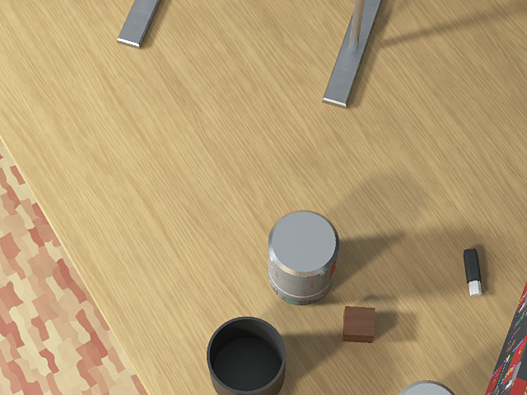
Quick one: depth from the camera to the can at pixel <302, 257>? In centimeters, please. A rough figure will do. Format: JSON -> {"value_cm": 107}
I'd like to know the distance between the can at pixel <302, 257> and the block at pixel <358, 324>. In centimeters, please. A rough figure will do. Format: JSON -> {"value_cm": 11}
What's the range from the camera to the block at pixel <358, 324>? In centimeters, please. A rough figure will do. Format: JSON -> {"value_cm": 113}
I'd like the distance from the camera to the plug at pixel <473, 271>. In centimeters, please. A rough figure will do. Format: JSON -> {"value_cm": 117}
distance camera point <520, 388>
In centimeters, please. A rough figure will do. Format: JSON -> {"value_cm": 94}
